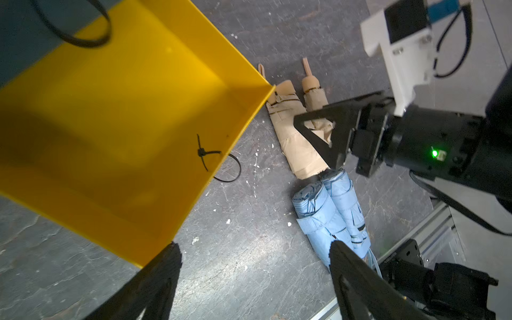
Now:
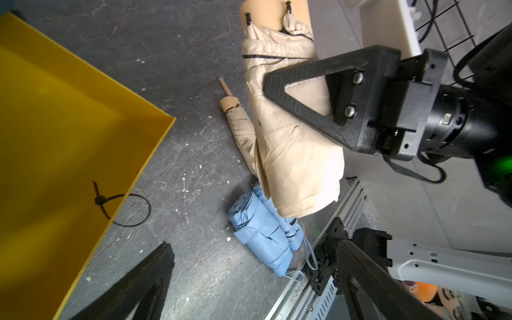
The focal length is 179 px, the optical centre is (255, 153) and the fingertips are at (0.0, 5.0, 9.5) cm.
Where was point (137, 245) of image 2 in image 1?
[212, 203]
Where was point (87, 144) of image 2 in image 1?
[194, 103]
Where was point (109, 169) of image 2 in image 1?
[206, 127]
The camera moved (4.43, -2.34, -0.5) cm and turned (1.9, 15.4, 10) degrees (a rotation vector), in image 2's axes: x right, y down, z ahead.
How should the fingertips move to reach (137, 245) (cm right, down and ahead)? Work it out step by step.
In image 1: (212, 203)
Lens distortion: small
Without the rotation = (212, 203) rotated by (-1.9, -15.4, -10) degrees = (167, 227)
Disparity in x = 167 − 137 = 30 px
Pixels from centre = 167 − 255 = -88 px
Depth = (focal length × move right − pixels from centre × move ahead) / disparity = (179 × 4.43 − (-88) × (-0.5)) / 30 = (792.97 − 44) / 30 = 748.97 / 30 = 25.0 cm
Right of the camera ≈ -16.5 cm
Down from the camera ≈ 12.1 cm
From the fingertips = (right, down, depth) − fingertips = (-16.5, 12.1, 25.0) − (0.0, 5.0, 9.5) = (-16.5, 7.1, 15.5) cm
Between the fingers? no
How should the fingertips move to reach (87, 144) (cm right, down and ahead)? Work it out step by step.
In image 1: (194, 103)
Lens distortion: small
Without the rotation = (194, 103) rotated by (-1.9, -15.4, -10) degrees = (125, 120)
Disparity in x = 125 − 87 = 38 px
Pixels from centre = 125 − 255 = -130 px
Depth = (focal length × move right − pixels from centre × move ahead) / disparity = (179 × 4.43 − (-130) × (-0.5)) / 38 = (792.97 − 65) / 38 = 727.97 / 38 = 19.2 cm
Right of the camera ≈ -18.0 cm
Down from the camera ≈ -0.8 cm
From the fingertips = (right, down, depth) − fingertips = (-18.0, -0.8, 19.2) − (0.0, 5.0, 9.5) = (-18.0, -5.8, 9.7) cm
Between the fingers? no
